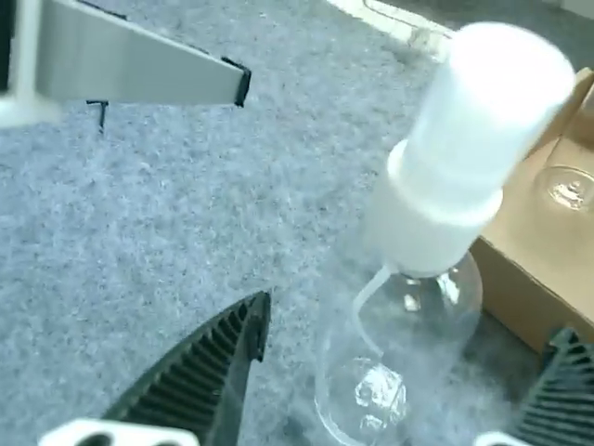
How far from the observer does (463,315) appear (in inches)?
3.83

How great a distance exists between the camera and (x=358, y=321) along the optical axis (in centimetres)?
10.2

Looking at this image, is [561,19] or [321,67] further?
[561,19]

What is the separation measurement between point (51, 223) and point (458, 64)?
23.0 centimetres

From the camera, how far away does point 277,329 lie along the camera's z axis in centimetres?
18.6

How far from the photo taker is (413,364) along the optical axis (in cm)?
10.3

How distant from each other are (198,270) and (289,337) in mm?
57

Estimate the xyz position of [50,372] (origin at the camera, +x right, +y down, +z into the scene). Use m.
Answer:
(-0.107, 0.062, 0.175)

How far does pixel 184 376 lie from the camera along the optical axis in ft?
0.292

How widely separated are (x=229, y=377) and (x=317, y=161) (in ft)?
0.579

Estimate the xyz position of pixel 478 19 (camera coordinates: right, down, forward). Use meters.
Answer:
(0.148, -0.177, 0.364)

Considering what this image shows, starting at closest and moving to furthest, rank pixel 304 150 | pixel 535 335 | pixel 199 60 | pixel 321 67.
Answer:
pixel 199 60
pixel 535 335
pixel 304 150
pixel 321 67

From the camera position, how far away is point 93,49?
0.112 meters

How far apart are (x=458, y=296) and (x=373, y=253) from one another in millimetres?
24

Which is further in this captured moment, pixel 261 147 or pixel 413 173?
pixel 261 147

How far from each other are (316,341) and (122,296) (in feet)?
0.304

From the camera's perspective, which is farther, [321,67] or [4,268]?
[321,67]

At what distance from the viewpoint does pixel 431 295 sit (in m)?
0.092

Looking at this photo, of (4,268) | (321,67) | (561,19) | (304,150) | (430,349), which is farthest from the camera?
(561,19)

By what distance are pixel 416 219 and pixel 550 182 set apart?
8.05 inches

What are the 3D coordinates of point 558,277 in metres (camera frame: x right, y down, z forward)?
(0.120, 0.026, 0.201)

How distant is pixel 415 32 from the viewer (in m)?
0.349

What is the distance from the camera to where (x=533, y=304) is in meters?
0.162
